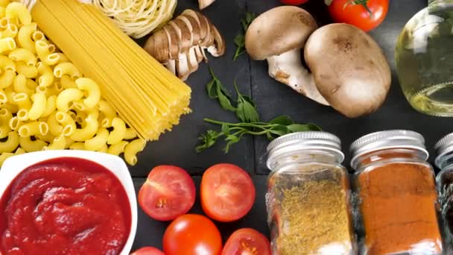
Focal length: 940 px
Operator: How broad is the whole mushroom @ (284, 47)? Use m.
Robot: 0.052 meters
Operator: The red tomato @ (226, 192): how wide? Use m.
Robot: 0.042 meters
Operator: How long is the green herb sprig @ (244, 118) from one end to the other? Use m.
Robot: 0.090 meters
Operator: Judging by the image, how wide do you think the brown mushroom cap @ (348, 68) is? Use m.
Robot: 0.072 meters
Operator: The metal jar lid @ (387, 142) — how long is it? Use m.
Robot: 0.051 meters
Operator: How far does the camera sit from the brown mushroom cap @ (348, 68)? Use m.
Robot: 0.680 meters
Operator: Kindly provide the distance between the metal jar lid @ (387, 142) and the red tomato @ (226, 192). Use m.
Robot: 0.122 meters
